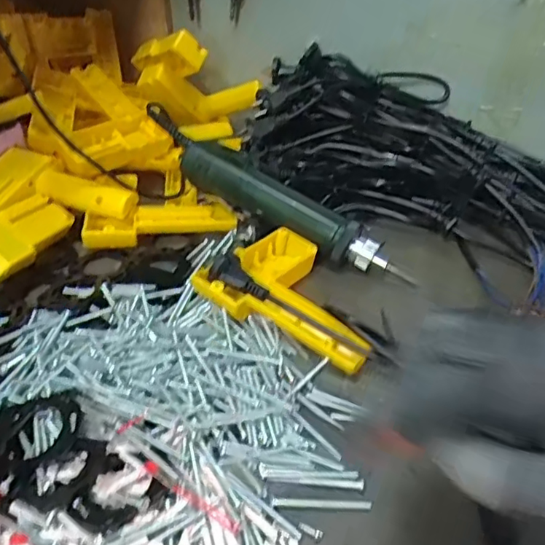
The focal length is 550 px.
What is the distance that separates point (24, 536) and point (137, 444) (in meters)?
0.074

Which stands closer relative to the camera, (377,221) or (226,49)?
(377,221)

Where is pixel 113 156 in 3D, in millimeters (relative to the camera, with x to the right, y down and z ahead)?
(-171, -125, 594)

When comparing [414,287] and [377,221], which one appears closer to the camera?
[414,287]

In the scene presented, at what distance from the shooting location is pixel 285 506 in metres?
0.317

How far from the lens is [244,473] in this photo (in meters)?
0.330

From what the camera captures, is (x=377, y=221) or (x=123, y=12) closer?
(x=377, y=221)

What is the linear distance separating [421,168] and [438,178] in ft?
0.067

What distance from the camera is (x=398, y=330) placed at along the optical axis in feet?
1.295

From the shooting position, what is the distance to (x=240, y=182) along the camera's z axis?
527 millimetres

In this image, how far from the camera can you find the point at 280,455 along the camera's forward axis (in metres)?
0.341

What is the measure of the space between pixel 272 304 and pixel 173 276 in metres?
0.119

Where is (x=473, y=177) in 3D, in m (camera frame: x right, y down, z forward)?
(0.202, -0.095, 0.555)

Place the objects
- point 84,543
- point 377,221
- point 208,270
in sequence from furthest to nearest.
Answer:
point 377,221 > point 208,270 > point 84,543

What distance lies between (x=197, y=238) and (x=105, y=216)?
91 millimetres

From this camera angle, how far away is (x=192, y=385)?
14.59 inches

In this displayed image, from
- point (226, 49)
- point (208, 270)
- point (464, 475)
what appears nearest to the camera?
point (464, 475)

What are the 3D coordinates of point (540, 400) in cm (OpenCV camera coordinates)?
(9.7, 4.6, 20.0)

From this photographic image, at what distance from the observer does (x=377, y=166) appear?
0.583m

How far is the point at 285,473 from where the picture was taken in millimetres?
332

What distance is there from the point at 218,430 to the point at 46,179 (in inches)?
13.09

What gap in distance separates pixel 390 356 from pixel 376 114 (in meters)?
0.324

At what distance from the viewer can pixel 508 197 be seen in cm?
55.6
